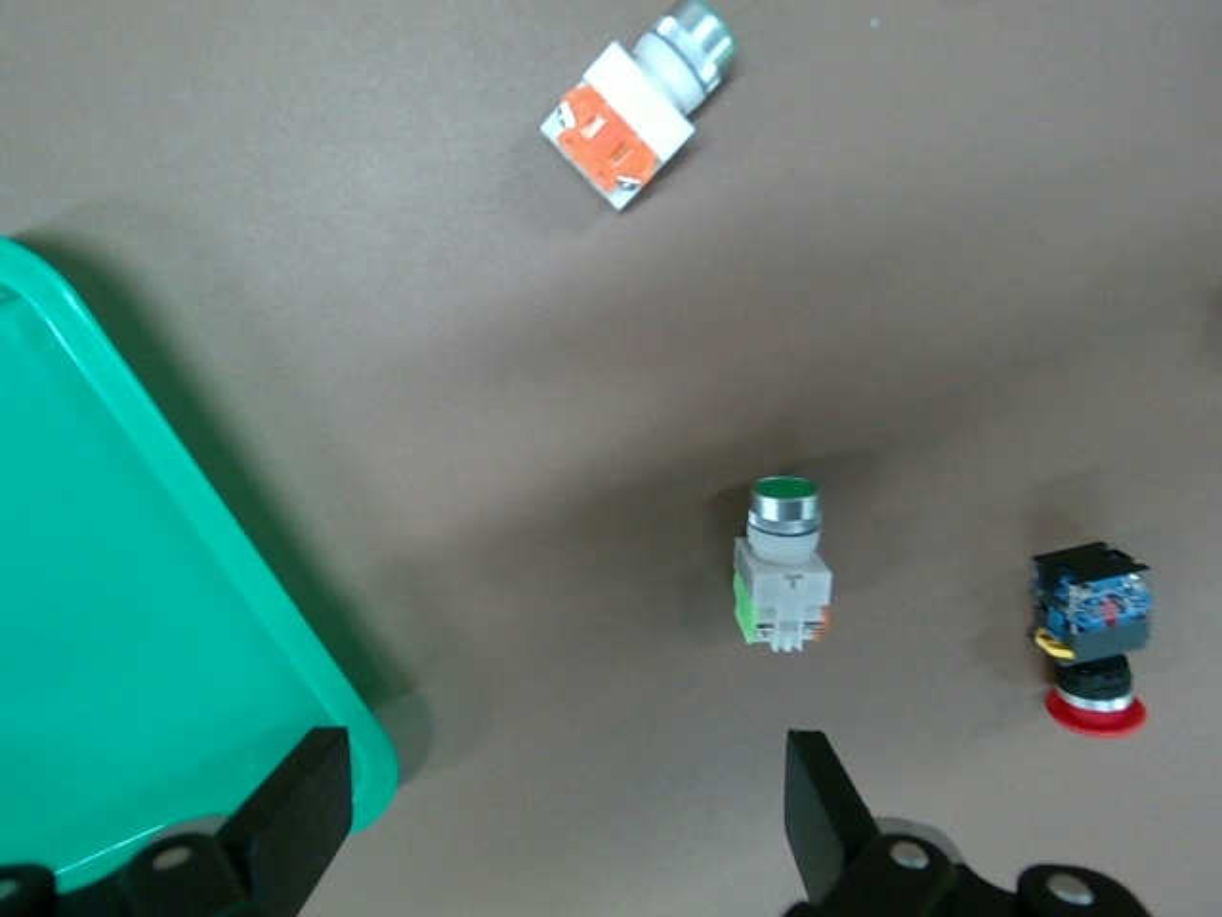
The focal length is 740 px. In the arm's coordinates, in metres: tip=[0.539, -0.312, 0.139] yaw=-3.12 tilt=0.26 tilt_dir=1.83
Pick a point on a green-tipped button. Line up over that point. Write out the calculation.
Green-tipped button: at (783, 566)
Going straight down, the gripper lands at: (568, 502)
Offset right in the picture ≈ 0.082 m
Offset up in the picture ≈ -0.019 m
Picture right, in the arm's axes = (cos(yaw), sin(yaw)) = (cos(-3.12), sin(-3.12)) = (-1.000, -0.022)
Picture up, in the arm's axes = (-sin(yaw), cos(yaw)) = (0.022, -1.000)
Move = offset right × picture right + offset up × picture up = 0.082 × (-1.000, -0.022) + (-0.019) × (0.022, -1.000) = (-0.082, 0.017) m
Goal = tip + move = (0.539, -0.312) + (-0.082, 0.017) = (0.457, -0.295) m
Length of the move = √((-0.082)² + 0.017²) = 0.084 m
Lined up already (within 0.02 m)? 0.084 ≥ 0.02, so no
